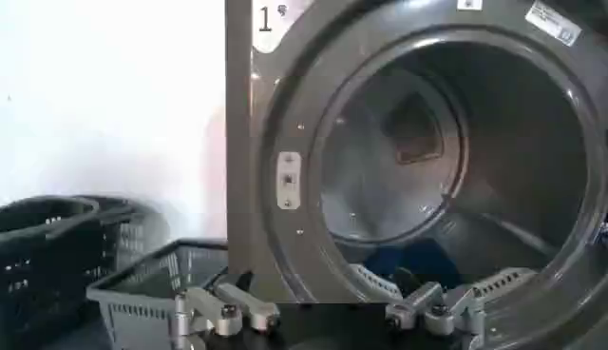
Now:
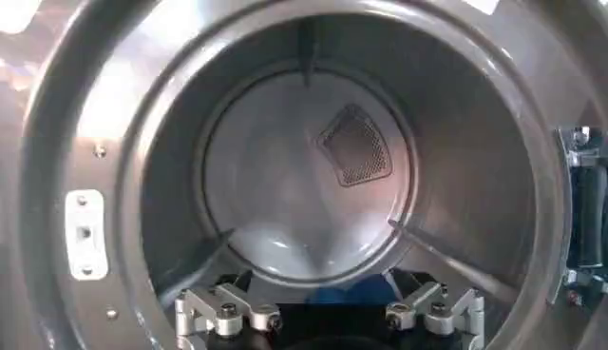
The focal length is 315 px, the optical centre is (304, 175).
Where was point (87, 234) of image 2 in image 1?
[290, 180]
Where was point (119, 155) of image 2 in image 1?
[313, 131]
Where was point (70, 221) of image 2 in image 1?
[280, 170]
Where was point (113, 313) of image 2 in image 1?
[300, 231]
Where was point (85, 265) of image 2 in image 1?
[286, 200]
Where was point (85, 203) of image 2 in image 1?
[290, 160]
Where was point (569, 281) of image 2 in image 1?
[607, 232]
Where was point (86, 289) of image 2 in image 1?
[285, 215]
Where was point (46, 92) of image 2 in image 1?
[279, 87]
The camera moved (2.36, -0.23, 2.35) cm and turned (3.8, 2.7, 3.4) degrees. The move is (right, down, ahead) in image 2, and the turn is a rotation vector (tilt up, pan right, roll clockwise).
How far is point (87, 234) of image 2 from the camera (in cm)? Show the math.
Same point in image 1: (290, 180)
Lens distortion: small
With the camera's turn undone = (290, 180) rotated by (-3.8, -2.7, -3.4) degrees = (276, 202)
Shift in x = 276 - 87 = 189 px
Pixels from centre = 276 - 304 = -28 px
Depth = (focal length × move right - pixels from centre × move ahead) / shift = (315 × 2.36 - (-28) × 2.35) / 189 = (743.4 - (-65.8)) / 189 = 809.2 / 189 = 4.3 cm
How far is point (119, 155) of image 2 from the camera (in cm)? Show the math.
Same point in image 1: (313, 131)
Lens distortion: small
With the camera's turn undone = (313, 131) rotated by (-3.8, -2.7, -3.4) degrees = (296, 152)
Shift in x = 296 - 119 = 177 px
Pixels from centre = 296 - 304 = -8 px
Depth = (focal length × move right - pixels from centre × move ahead) / shift = (315 × 2.36 - (-8) × 2.35) / 177 = (743.4 - (-18.8)) / 177 = 762.2 / 177 = 4.3 cm
